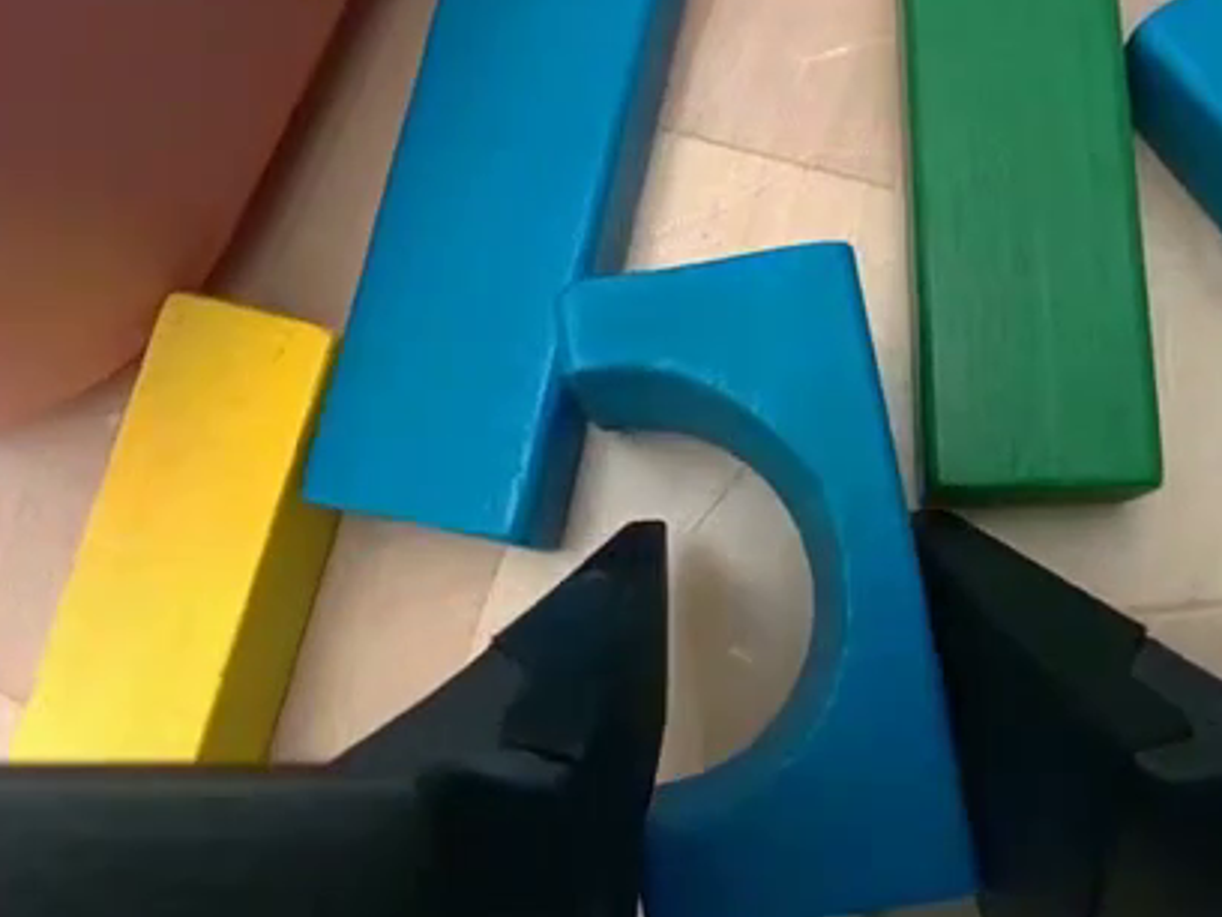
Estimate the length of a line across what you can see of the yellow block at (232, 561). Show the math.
Actual size ≈ 2.9 cm
Edge pixels: (91, 519), (318, 587)
Size in pixels = √((318 − 91)² + (587 − 519)²) = 237 px
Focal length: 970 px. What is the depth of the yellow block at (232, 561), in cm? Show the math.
Depth = focal length × actual size / size in pixels = 970 × 2.9 / 237 = 11.9 cm
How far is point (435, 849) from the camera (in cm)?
3.8
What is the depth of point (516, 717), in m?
0.063
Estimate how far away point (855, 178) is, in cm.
12.8
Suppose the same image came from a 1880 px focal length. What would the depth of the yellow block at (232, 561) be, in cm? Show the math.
Depth = focal length × actual size / size in pixels = 1880 × 2.9 / 237 = 23.0 cm
